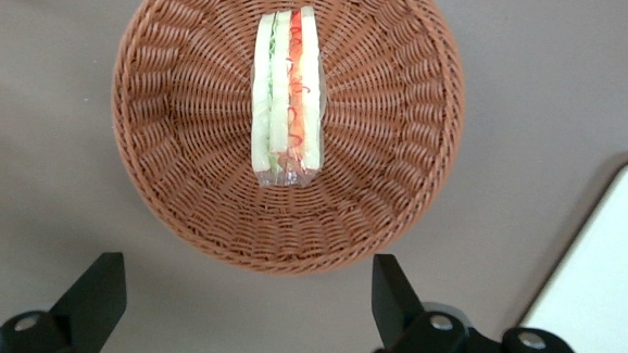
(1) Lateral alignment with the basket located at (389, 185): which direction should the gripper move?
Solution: right
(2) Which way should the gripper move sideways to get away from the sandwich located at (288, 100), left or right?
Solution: left
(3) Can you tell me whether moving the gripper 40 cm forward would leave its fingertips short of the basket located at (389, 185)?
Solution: No
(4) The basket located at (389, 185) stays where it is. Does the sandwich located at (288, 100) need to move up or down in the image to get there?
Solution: down
